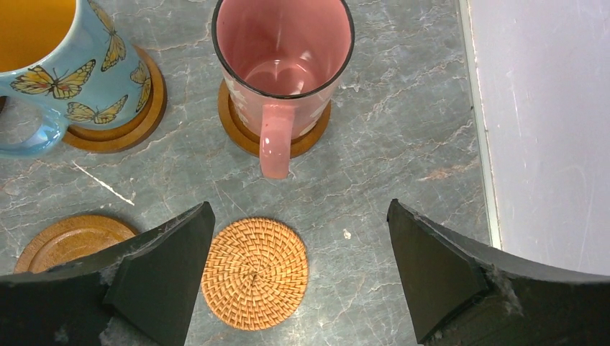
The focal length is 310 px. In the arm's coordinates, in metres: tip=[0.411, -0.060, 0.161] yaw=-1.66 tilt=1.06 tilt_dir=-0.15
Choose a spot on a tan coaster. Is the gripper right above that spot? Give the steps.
Tan coaster: at (254, 272)
Where the gripper would land: (284, 217)
Error right in the picture ≈ -0.026 m
Error up in the picture ≈ -0.048 m
Picture right, in the arm's axes = (cos(yaw), sin(yaw)) = (cos(-1.66), sin(-1.66)) = (-0.089, -0.996)
Picture up, in the arm's axes = (-sin(yaw), cos(yaw)) = (0.996, -0.089)
Move = error right * picture right + error up * picture up = -0.026 * (-0.089, -0.996) + (-0.048) * (0.996, -0.089) = (-0.045, 0.030) m
New position = tip + move = (0.411, -0.060) + (-0.045, 0.030) = (0.366, -0.030) m
Distance to move = sqrt((-0.045)^2 + 0.030^2) = 0.054 m
Lined up (within 0.02 m)? 0.054 >= 0.02, so no
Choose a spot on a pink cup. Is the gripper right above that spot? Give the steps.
Pink cup: at (282, 65)
Where the gripper would land: (284, 217)
Error right in the picture ≈ -0.005 m
Error up in the picture ≈ 0.143 m
Picture right, in the arm's axes = (cos(yaw), sin(yaw)) = (cos(-1.66), sin(-1.66)) = (-0.089, -0.996)
Picture up, in the arm's axes = (-sin(yaw), cos(yaw)) = (0.996, -0.089)
Move = error right * picture right + error up * picture up = -0.005 * (-0.089, -0.996) + 0.143 * (0.996, -0.089) = (0.143, -0.008) m
New position = tip + move = (0.411, -0.060) + (0.143, -0.008) = (0.554, -0.068) m
Distance to move = sqrt(0.143^2 + (-0.008)^2) = 0.143 m
Lined up (within 0.02 m)? 0.143 >= 0.02, so no
